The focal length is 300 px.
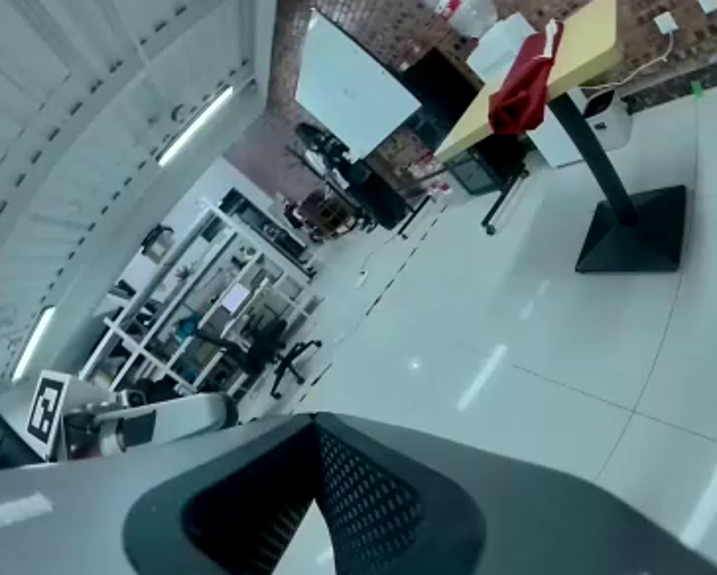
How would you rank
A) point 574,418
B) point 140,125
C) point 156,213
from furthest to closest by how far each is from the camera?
point 156,213, point 140,125, point 574,418

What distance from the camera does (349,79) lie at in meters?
1.758

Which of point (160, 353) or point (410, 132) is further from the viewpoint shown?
point (160, 353)

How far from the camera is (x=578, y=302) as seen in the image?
1.019 meters

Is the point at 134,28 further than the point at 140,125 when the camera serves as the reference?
No

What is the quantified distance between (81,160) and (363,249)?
3.265m

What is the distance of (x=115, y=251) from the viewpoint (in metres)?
3.269

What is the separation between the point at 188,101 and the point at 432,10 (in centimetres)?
298.0

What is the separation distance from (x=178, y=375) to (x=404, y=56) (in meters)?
3.899

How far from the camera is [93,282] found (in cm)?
317.9

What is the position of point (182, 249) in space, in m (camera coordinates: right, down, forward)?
(-2.239, -0.479, 3.382)

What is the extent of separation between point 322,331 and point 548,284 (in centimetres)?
213.3

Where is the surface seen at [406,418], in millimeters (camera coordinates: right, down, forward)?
(233, 611, 1348)

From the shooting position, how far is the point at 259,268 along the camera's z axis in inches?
145.04

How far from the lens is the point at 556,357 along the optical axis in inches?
37.97

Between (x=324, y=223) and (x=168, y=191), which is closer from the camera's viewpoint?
(x=168, y=191)

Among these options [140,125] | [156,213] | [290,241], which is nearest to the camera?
[140,125]

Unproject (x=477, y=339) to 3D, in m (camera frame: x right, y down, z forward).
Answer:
(0.549, 0.241, 1.344)

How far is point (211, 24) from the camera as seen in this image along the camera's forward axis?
83.39 inches

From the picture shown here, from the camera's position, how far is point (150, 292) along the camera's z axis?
129.04 inches

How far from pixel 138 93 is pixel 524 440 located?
364.5 centimetres

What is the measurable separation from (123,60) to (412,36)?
231.2 centimetres

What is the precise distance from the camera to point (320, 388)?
7.172 feet
